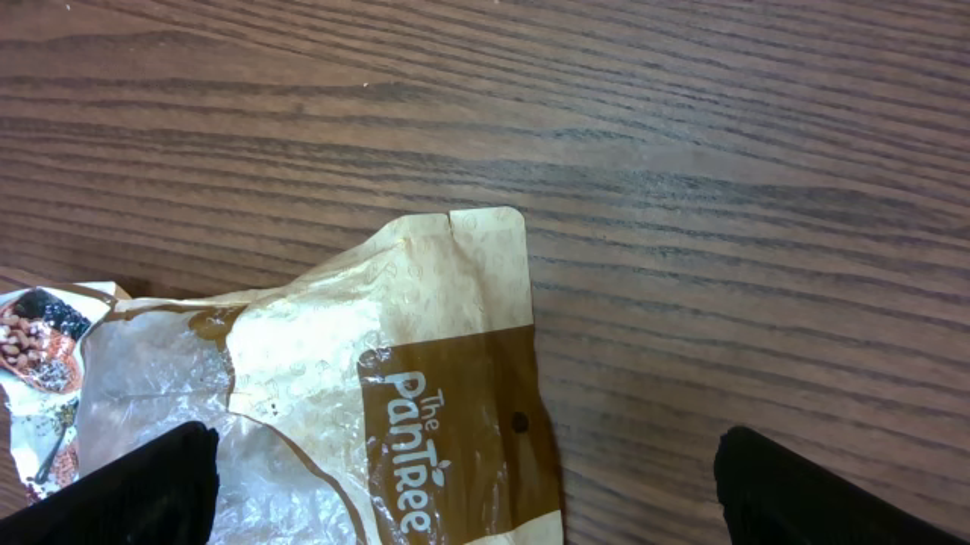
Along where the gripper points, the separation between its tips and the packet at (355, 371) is 5.9 cm.
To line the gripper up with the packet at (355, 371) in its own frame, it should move 4.1 cm to the left and 2.5 cm down.
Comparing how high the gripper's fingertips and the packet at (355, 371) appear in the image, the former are lower.
